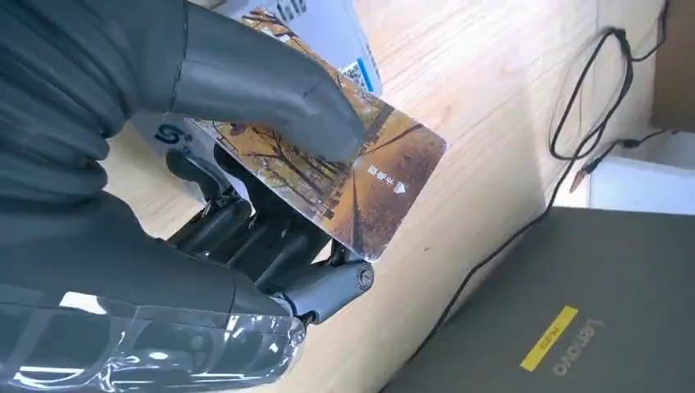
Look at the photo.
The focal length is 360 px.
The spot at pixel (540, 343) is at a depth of 0.31 metres.
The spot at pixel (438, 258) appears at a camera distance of 0.35 metres.
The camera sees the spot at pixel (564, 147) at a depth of 0.44 metres.
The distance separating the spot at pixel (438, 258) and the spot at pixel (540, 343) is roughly 0.11 metres.
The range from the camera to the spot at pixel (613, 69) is 0.46 metres.
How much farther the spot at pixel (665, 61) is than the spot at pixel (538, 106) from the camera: 0.16 metres.
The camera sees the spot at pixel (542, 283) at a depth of 0.36 metres.
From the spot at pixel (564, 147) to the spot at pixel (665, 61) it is 0.27 metres.
